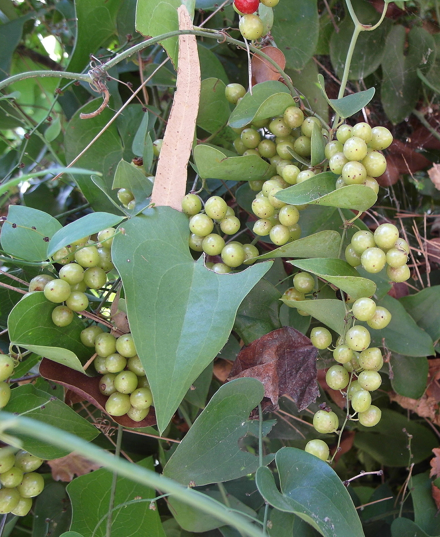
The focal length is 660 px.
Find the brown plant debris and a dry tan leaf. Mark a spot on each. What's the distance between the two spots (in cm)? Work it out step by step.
Brown plant debris: pixel (281, 366), depth ≈ 23.7 cm
Dry tan leaf: pixel (179, 123), depth ≈ 24.0 cm
Offset across the image ≈ 9.6 cm
Depth offset = 24.0 - 23.7 = 0.3 cm
Straight-line distance = √(offset across the image² + depth offset²) = √(9.6² + 0.3²) = 9.6 cm
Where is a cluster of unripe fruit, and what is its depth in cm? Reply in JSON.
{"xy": [76, 275], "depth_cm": 22.5}
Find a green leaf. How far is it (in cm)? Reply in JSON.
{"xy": [174, 305], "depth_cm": 21.2}
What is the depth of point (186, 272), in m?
0.220
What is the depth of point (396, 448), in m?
0.310
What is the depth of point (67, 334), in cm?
23.1
